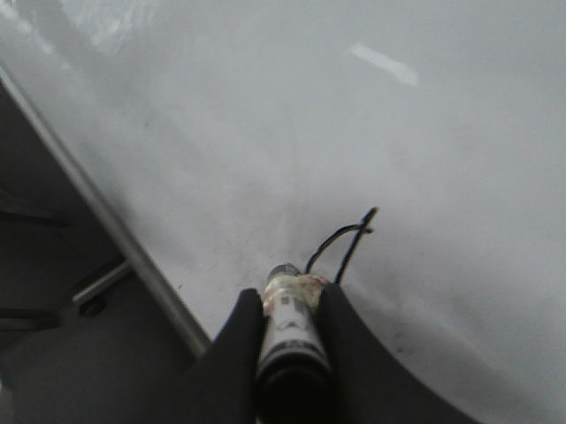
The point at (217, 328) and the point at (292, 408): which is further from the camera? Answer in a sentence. The point at (217, 328), it's more distant.
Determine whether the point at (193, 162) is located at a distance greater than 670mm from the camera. No
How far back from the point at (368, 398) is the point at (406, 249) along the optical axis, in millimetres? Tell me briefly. Estimated 118mm.
